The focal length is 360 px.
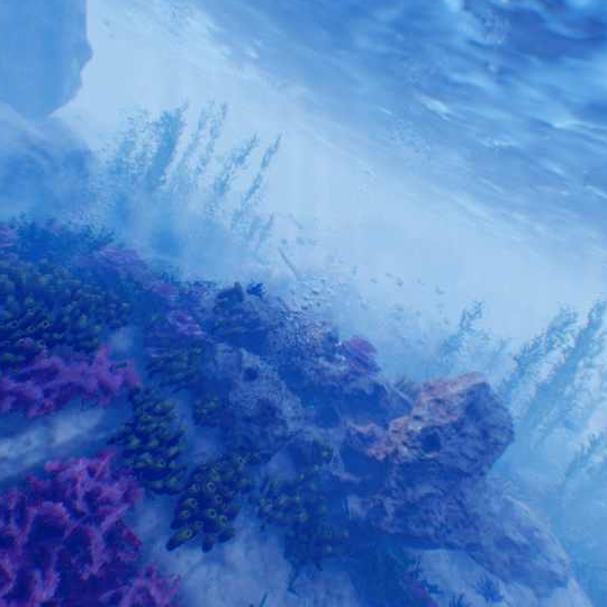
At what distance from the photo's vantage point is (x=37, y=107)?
1860cm

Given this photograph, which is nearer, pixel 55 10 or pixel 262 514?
pixel 262 514

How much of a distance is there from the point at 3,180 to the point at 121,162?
624 cm

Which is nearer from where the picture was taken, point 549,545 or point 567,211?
point 549,545

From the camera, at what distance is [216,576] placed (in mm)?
6421

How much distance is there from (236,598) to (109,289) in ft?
22.8

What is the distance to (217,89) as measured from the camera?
152ft

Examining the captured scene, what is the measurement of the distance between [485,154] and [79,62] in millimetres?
21788

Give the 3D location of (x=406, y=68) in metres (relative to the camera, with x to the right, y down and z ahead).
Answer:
(4.18, -9.56, 13.92)

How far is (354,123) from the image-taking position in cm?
2599

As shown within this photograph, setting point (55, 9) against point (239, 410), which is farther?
point (55, 9)

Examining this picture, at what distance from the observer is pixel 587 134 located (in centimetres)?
1160

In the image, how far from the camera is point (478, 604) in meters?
8.18

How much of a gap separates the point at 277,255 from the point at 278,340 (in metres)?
28.4

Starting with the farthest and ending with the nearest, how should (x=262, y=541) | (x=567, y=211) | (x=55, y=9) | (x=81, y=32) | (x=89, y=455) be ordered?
(x=567, y=211) → (x=81, y=32) → (x=55, y=9) → (x=262, y=541) → (x=89, y=455)

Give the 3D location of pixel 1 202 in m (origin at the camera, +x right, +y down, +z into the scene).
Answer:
(-12.55, -4.24, 15.15)

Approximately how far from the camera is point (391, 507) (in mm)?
7722

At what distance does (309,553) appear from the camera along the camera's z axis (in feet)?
22.6

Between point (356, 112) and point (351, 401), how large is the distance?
20.4 metres

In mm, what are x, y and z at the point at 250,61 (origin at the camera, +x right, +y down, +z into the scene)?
(-3852, -17635, 25258)

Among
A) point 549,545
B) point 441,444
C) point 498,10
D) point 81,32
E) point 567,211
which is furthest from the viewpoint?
point 567,211

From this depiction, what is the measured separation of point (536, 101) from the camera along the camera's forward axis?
11.4 meters

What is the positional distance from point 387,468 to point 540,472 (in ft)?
45.9
